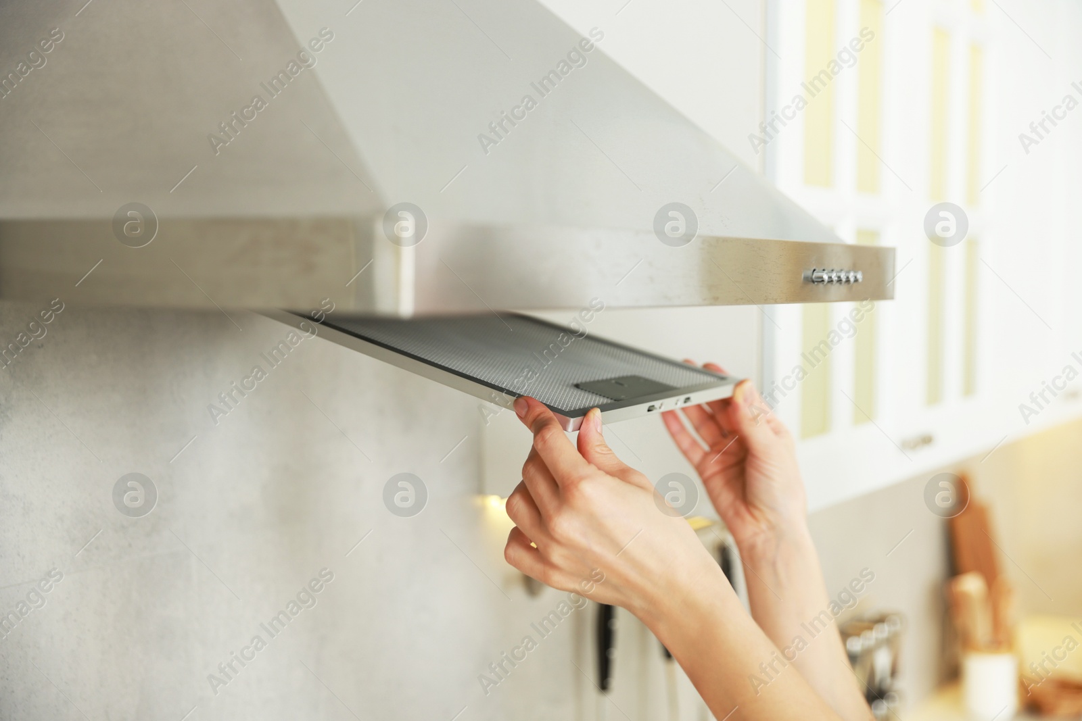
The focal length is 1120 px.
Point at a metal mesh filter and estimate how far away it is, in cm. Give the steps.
Position in the image: (522, 353)
Edges: (327, 321), (717, 380)
Size in pixels = √((717 - 327)² + (380 - 321)²) = 394 px
True size ≈ 30.0 cm
Depth = focal length × true size / size in pixels = 1120 × 30.0 / 394 = 85.3 cm
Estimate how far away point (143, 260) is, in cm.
58.4
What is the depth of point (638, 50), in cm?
110.4
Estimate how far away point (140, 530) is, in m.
0.891
